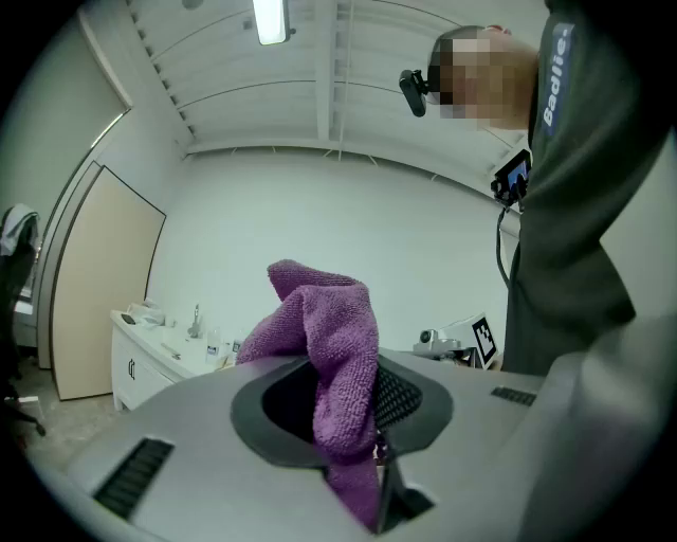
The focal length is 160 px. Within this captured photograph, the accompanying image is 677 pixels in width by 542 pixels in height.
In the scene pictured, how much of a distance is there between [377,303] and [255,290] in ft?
2.950

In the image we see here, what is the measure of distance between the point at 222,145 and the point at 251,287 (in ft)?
5.865

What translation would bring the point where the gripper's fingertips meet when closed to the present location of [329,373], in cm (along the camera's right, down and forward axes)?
(-1.3, 0.5, -2.8)

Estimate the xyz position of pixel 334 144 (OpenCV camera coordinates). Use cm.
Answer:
(-4.0, -123.3, 131.8)

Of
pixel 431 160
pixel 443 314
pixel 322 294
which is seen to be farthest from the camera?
pixel 431 160

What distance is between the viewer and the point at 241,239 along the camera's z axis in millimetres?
1208

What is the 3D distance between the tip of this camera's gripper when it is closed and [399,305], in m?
1.123

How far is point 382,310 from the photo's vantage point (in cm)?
110.7

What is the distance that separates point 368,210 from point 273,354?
1.412 meters

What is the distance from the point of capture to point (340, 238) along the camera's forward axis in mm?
1251

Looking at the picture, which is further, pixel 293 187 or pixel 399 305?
pixel 293 187

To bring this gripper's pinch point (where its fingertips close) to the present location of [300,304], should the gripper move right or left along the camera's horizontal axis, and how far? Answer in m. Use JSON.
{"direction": "left", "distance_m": 0.029}

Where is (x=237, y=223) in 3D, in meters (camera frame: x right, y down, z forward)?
(-0.898, -0.417, 1.248)

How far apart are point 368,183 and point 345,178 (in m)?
0.231

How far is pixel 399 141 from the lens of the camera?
1273 millimetres

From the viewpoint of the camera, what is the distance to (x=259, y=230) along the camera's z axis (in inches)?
48.79

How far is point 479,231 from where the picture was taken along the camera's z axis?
1.370 metres

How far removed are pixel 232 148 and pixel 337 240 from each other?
1933mm

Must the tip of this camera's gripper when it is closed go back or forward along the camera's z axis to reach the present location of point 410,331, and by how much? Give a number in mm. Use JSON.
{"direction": "forward", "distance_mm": 959}

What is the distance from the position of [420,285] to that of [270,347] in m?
1.290

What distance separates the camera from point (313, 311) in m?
0.086

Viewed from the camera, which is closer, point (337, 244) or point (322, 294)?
point (322, 294)

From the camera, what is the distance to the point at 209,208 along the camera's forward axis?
128.5cm

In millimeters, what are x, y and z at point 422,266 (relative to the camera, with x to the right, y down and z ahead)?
(688, -38, 1224)

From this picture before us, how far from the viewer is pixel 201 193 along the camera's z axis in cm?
133.4

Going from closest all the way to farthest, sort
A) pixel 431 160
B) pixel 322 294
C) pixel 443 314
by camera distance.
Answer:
pixel 322 294
pixel 443 314
pixel 431 160

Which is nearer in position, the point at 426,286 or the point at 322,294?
the point at 322,294
